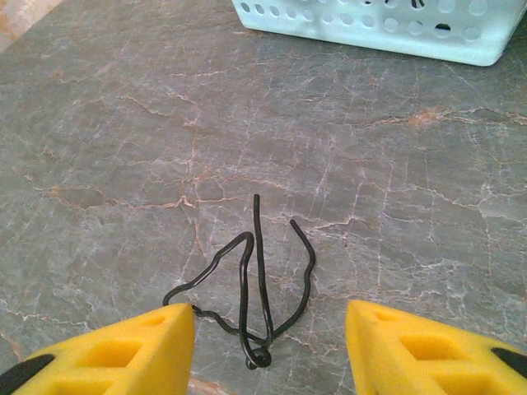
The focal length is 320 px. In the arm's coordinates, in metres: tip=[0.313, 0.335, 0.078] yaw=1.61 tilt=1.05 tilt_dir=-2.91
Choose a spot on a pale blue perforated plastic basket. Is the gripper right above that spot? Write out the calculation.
Pale blue perforated plastic basket: at (469, 32)
Spot straight below the gripper: (310, 344)
Error right in the picture ≈ 0.102 m
Error up in the picture ≈ 0.143 m
Picture right, in the arm's axes = (cos(yaw), sin(yaw)) = (cos(1.61), sin(1.61)) = (-0.039, 0.999)
Picture up, in the arm's axes = (-sin(yaw), cos(yaw)) = (-0.999, -0.039)
Move = error right · picture right + error up · picture up = 0.102 · (-0.039, 0.999) + 0.143 · (-0.999, -0.039) = (-0.147, 0.096) m
New position = tip + move = (0.313, 0.335) + (-0.147, 0.096) = (0.166, 0.431) m
Distance to move = √((-0.147)² + 0.096²) = 0.176 m
Lined up (within 0.02 m)? 0.176 ≥ 0.02, so no
